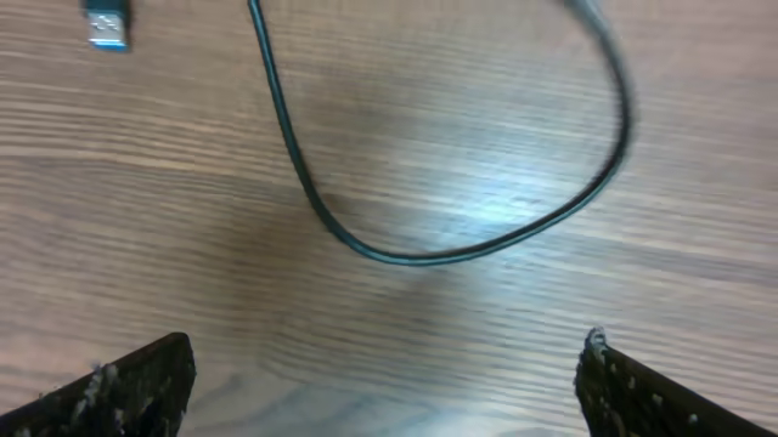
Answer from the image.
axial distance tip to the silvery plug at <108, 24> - 126 millimetres.
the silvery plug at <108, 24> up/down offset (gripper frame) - Up by 74 millimetres.
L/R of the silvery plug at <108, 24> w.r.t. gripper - Left.
